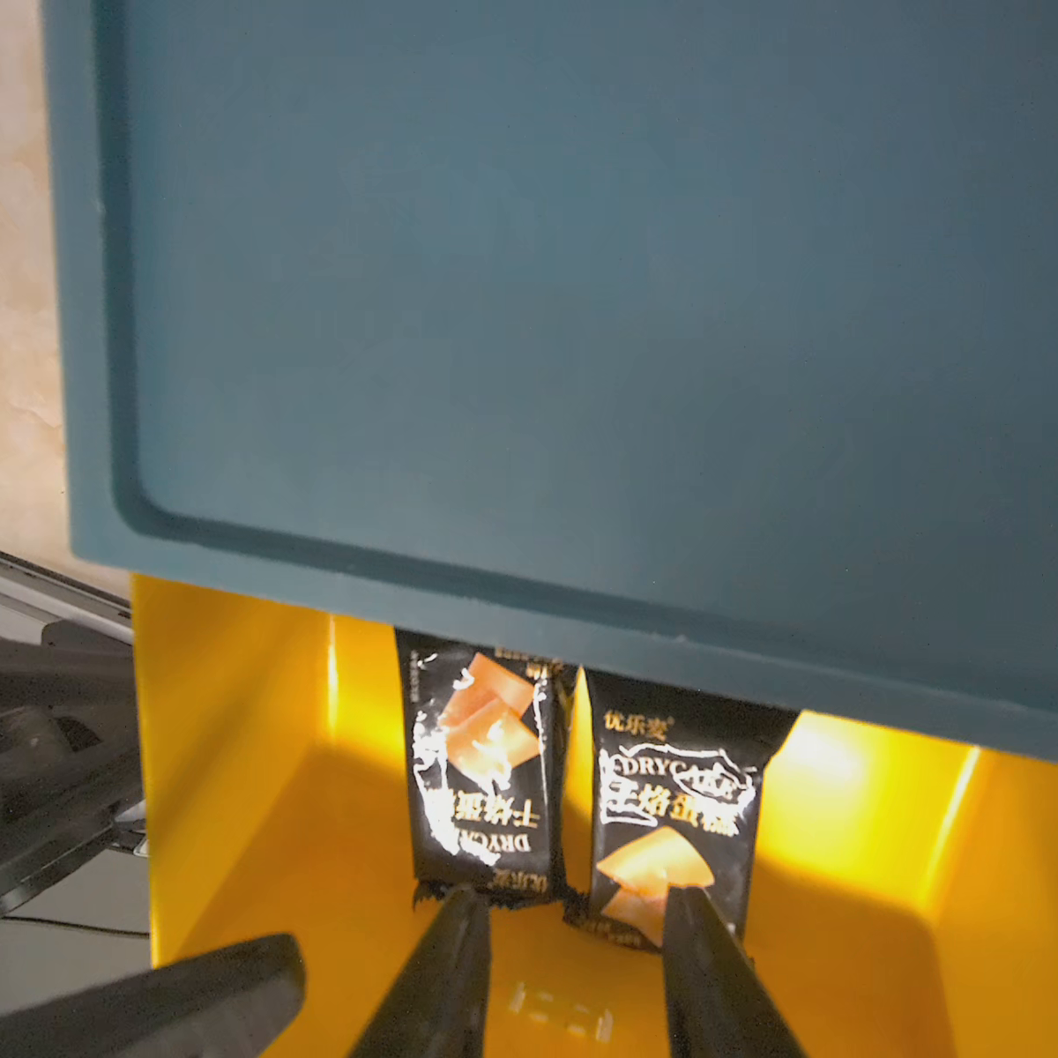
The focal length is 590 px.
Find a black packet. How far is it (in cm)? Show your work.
Location: (481, 696)
Edges: (409, 767), (563, 771)
Size in pixels = sqrt((563 - 409)^2 + (771 - 767)^2) = 154 px
Physical size: about 4.2 cm
Depth = focal length * physical size / size in pixels = 590 * 4.2 / 154 = 16.1 cm
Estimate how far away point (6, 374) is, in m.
0.364
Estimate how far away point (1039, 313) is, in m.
0.070
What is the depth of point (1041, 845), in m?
0.122
